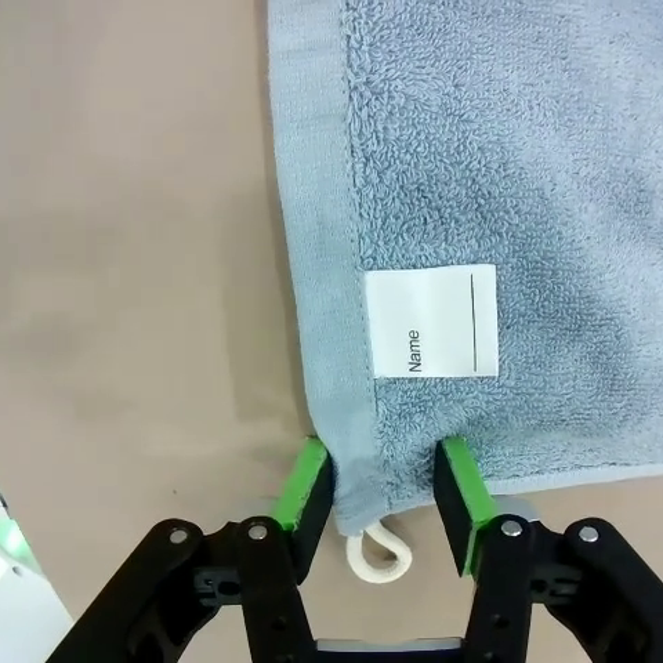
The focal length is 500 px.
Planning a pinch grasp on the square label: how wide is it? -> about 3.5 cm
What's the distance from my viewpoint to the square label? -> about 13.4 cm
